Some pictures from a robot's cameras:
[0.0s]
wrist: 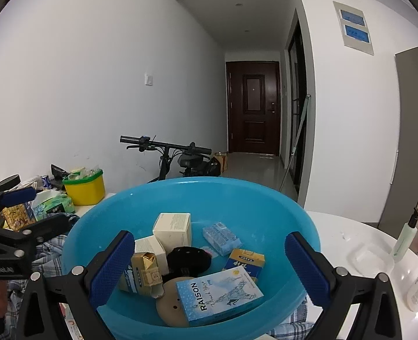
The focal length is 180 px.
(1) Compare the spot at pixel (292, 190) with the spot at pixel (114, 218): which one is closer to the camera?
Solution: the spot at pixel (114, 218)
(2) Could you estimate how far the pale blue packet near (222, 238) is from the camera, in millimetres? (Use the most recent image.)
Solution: approximately 289 mm
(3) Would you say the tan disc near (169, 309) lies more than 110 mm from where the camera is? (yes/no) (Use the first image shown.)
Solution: yes
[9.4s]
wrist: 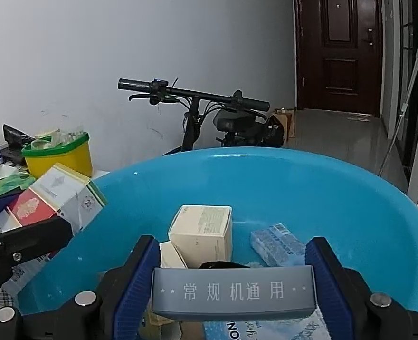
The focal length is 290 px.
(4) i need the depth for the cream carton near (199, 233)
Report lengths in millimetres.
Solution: approximately 275 mm
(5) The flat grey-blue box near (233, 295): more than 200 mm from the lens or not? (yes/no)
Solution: no
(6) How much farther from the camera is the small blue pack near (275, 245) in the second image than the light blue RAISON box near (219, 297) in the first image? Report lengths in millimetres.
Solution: 146 mm
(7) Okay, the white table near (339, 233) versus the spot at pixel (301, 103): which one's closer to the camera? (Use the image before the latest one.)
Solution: the white table near (339, 233)
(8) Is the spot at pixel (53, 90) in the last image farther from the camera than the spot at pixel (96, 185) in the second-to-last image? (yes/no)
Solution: yes
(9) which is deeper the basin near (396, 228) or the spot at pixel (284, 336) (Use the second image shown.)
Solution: the basin near (396, 228)
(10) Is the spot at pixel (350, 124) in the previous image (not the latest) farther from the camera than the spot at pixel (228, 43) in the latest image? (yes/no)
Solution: no
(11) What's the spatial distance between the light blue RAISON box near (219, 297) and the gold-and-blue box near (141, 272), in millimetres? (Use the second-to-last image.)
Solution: approximately 93 mm
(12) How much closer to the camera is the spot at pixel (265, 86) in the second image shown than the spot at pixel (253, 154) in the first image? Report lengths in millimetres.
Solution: 1438 mm
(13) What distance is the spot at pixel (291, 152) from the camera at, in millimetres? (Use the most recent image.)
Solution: approximately 357 mm
